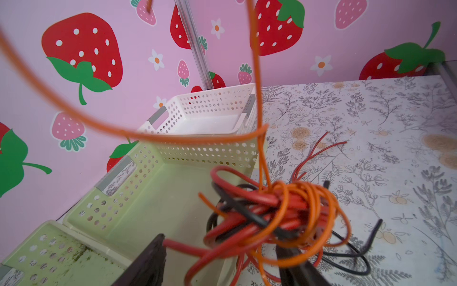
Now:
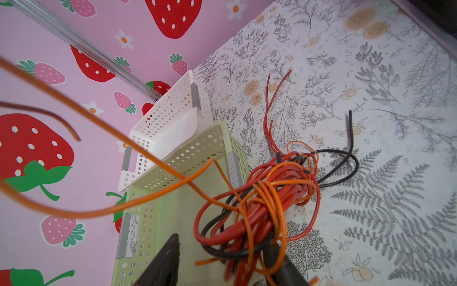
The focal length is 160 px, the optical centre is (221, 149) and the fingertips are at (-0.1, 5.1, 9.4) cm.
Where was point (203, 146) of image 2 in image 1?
[231, 150]
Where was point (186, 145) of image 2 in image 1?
[218, 137]
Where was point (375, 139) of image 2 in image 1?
[409, 261]
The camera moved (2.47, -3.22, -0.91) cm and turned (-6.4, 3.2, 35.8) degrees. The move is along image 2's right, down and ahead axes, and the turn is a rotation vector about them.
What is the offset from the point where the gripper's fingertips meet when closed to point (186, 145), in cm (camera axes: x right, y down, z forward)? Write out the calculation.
Match in image 1: (218, 137)
Lens distortion: small
With the camera's turn undone = (218, 137) rotated by (6.4, -3.2, -35.8) degrees = (197, 127)
Parallax in y = 127 - 145 = -18 px
Pixels from centre = 127 - 149 = -22 px
Depth = (focal length · move down - pixels from centre · move ahead) / parallax = (160 · (-3.22) - (-22) · (-0.91)) / (-18) = (-515.2 - 20.02) / (-18) = -535.22 / (-18) = 29.7 cm
Right of the camera = (x - centre x) · depth / focal length = (186 - 221) · 29.7 / 160 = -6.5 cm
Down from the camera = (y - centre y) · depth / focal length = (145 - 149) · 29.7 / 160 = -0.7 cm
Offset = (right, down, depth) - fingertips = (-6.5, -0.7, 29.7) - (-0.1, 5.1, 9.4) = (-6.4, -5.8, 20.3) cm
Would the fingertips close on that exact spot? no
